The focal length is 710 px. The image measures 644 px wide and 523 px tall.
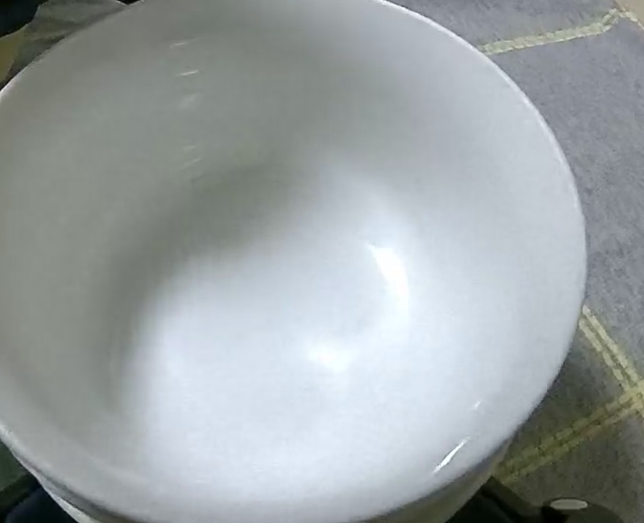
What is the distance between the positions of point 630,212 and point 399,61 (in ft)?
0.46

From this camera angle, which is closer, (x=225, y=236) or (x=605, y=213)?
(x=225, y=236)

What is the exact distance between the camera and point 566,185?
10.8 cm

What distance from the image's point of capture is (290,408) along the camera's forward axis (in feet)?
0.43

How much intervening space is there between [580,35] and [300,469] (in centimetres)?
25.8

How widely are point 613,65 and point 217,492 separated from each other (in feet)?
0.85

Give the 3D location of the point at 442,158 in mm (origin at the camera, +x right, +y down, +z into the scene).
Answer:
(23, -19, 131)

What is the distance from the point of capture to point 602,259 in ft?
0.72

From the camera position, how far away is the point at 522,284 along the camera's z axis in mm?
112

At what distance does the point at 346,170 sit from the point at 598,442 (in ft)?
0.35

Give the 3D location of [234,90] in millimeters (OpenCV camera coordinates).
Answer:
(-17, -34, 136)

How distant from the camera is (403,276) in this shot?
0.452ft

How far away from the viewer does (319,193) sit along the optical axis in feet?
0.47

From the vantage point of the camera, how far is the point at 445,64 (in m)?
0.12

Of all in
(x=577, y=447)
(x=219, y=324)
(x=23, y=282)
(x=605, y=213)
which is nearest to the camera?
(x=23, y=282)

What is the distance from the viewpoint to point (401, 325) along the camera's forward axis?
13.4 centimetres

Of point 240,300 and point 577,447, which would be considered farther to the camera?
point 577,447

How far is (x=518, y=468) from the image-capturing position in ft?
0.58

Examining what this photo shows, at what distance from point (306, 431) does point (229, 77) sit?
0.07 meters

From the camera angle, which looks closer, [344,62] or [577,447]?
[344,62]

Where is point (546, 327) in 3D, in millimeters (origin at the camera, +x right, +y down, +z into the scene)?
(33, 9, 102)

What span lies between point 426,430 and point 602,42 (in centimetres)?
24.8

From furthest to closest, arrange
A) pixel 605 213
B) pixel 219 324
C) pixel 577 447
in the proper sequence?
pixel 605 213, pixel 577 447, pixel 219 324
